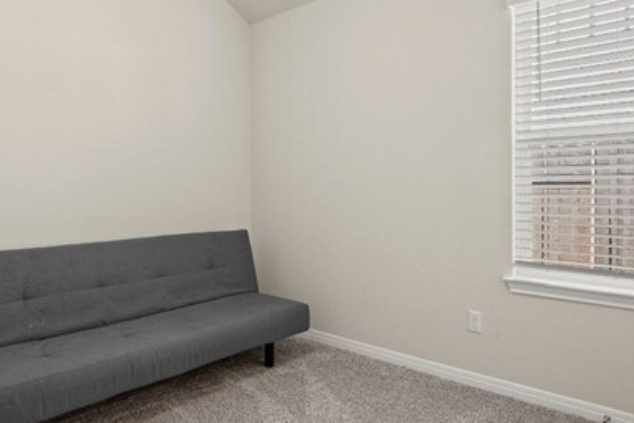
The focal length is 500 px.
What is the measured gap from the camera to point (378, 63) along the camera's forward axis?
3133 millimetres

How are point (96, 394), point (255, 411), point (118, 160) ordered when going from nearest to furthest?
point (96, 394), point (255, 411), point (118, 160)

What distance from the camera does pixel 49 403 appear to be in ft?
6.25

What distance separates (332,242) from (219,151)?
1076 mm

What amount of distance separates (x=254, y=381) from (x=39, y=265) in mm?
1311

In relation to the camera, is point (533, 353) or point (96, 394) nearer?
point (96, 394)

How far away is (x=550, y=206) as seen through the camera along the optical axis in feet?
8.48

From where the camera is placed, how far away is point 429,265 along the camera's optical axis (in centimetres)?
301

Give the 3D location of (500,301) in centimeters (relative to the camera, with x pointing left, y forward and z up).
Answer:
(-96, 276, -47)

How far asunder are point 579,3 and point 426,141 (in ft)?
3.25

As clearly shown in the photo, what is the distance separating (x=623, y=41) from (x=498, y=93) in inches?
22.2

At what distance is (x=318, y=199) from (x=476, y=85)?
129 cm

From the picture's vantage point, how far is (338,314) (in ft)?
11.3

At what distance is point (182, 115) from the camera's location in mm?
3346

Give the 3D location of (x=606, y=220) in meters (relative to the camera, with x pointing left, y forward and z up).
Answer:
(-1.34, 2.46, -0.03)

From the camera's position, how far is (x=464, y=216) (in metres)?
2.85

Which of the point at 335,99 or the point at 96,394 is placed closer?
the point at 96,394

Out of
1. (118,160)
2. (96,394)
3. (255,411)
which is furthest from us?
(118,160)

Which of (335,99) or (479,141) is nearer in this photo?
(479,141)

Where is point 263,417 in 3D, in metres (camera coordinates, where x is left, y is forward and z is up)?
(0.26, 2.40, -0.98)

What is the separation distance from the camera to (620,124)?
2.38m

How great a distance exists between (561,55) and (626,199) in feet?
2.46

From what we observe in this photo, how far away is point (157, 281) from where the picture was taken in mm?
2877
